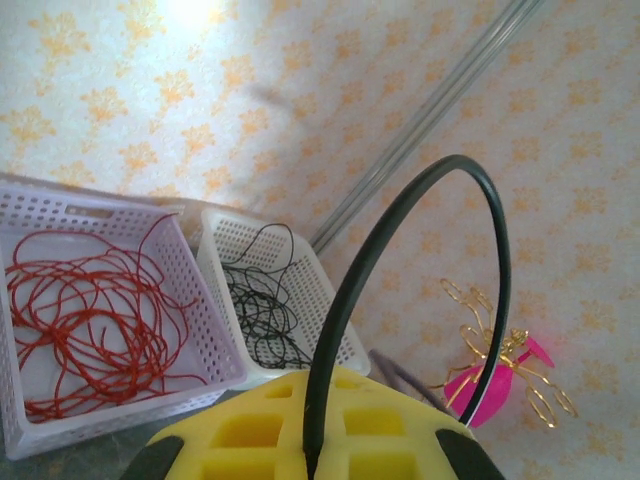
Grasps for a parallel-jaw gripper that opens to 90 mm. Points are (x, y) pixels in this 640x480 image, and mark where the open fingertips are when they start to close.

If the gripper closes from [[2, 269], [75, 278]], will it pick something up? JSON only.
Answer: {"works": false, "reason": "finger_hits_object"}

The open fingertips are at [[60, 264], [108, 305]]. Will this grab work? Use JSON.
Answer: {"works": true}

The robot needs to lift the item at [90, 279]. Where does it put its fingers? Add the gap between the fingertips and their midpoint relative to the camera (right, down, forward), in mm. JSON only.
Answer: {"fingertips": [[65, 264], [66, 285]], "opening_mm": 39, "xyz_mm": [-349, 47, 545]}

